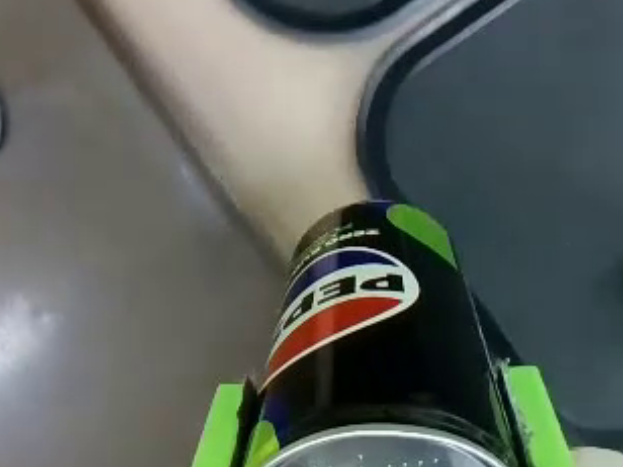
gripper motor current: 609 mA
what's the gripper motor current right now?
the gripper motor current is 609 mA.
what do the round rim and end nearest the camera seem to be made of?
they seem to be made of shiny metal.
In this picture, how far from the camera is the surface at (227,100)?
~35.0 cm.
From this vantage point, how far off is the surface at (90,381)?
~40.3 cm.
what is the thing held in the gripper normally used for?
it's normally used for holding a drink.
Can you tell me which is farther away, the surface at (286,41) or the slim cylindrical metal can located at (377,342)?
The surface at (286,41).
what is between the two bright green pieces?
a black pepsi can
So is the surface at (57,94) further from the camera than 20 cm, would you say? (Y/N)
Y.
